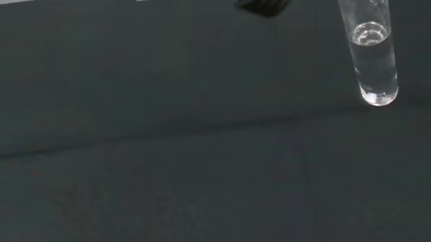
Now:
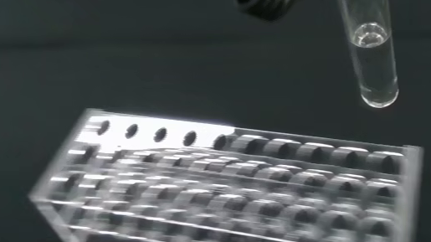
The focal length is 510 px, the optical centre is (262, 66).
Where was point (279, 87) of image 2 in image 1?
[76, 200]
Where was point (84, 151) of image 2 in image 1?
out of view
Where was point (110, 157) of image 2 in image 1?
out of view
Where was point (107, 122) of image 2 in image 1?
out of view
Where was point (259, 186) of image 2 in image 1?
out of view
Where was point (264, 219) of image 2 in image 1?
out of view
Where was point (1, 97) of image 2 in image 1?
out of view
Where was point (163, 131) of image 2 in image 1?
out of view
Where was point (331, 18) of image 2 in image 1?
[136, 119]
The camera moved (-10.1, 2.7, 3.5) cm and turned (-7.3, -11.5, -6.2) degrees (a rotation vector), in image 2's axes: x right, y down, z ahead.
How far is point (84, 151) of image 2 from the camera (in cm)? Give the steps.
Match in image 1: out of view, so can't triangulate
Depth ≈ 44.5 cm
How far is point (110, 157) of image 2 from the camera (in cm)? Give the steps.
Match in image 1: out of view, so can't triangulate
Depth ≈ 44.6 cm
